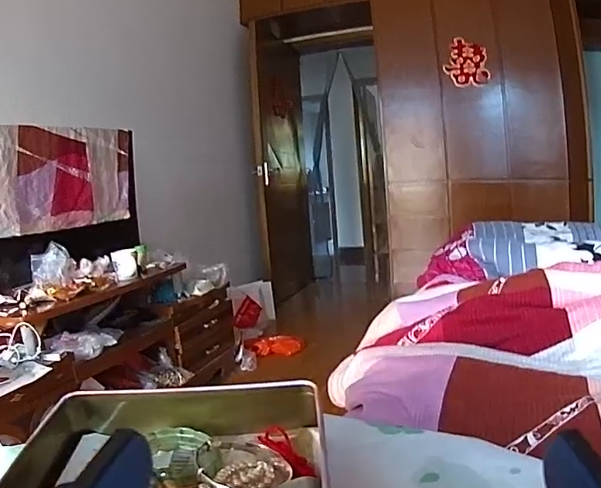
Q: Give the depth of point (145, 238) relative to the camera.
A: Point (145, 238) has a depth from the camera of 225.6 cm.
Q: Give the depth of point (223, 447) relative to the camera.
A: Point (223, 447) has a depth from the camera of 30.9 cm.
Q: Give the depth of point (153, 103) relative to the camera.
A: Point (153, 103) has a depth from the camera of 236.2 cm.
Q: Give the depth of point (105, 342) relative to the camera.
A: Point (105, 342) has a depth from the camera of 142.0 cm.
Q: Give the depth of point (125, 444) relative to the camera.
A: Point (125, 444) has a depth from the camera of 9.3 cm.
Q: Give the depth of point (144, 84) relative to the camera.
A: Point (144, 84) has a depth from the camera of 228.5 cm.
